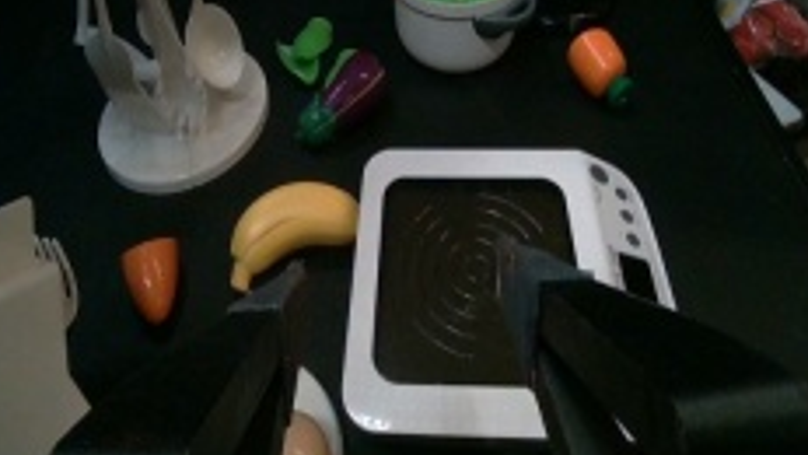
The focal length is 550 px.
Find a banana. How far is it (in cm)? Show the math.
Location: (278, 229)
Edges: (233, 253), (353, 197)
Size in the image = sqrt((353 - 233)**2 + (253 - 197)**2) = 132 px
Physical size ~ 8.0 cm
Distance = focal length * physical size / size in the image = 550 * 8.0 / 132 = 33.3 cm
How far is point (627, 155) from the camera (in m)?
0.40
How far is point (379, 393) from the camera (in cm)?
27.2
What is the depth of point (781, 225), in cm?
35.4
